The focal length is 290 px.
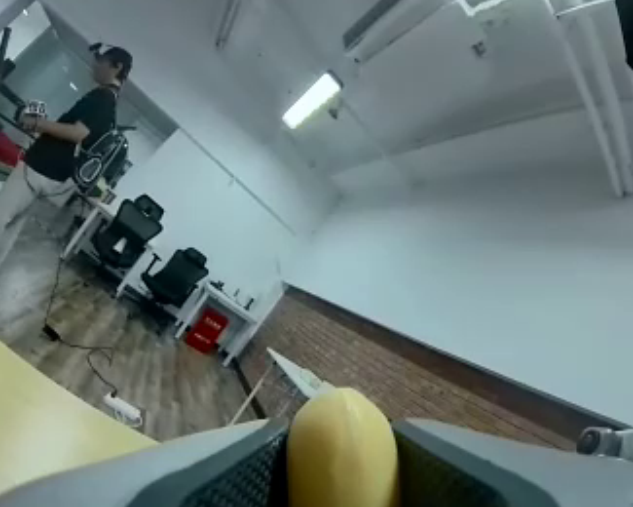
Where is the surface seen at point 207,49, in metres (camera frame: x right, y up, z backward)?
(-1.624, 3.038, -3.837)

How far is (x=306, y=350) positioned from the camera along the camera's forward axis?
116.96 inches

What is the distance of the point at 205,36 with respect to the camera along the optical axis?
378.1 centimetres

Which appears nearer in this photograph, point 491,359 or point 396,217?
point 491,359

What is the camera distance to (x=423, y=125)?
2690mm

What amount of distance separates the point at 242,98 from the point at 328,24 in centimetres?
199.7

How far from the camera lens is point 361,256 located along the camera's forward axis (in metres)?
3.199

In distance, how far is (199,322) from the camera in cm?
355.7

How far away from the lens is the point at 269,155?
4400 millimetres

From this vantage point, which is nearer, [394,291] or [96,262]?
[394,291]

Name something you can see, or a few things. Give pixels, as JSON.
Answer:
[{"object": "soap", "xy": [343, 476]}]

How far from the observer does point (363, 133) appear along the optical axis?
132.54 inches

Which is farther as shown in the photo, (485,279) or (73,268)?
(73,268)

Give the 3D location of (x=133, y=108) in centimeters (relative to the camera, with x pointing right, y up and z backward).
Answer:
(-298.0, 240.6, -419.9)

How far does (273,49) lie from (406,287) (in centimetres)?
327.3

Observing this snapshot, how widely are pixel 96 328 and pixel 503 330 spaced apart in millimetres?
3024

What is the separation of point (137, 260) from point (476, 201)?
11.873 feet

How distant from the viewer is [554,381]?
110.0 cm
